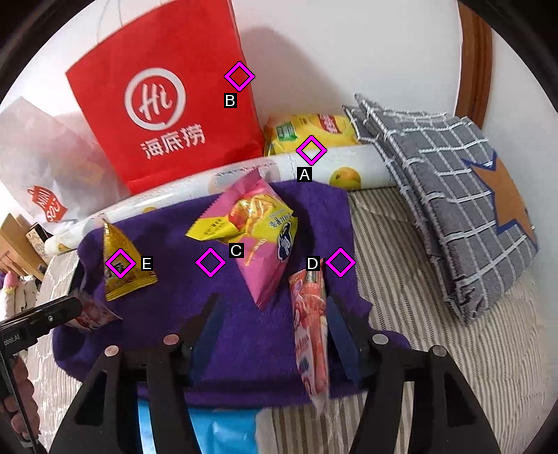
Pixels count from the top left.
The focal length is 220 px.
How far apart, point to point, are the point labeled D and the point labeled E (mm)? 223 millimeters
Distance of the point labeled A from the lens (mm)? 246 millimeters
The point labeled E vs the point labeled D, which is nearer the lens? The point labeled D
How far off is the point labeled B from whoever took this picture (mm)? 174 millimeters
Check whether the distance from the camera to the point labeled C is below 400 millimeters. Yes
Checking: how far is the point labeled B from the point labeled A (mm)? 126 millimeters
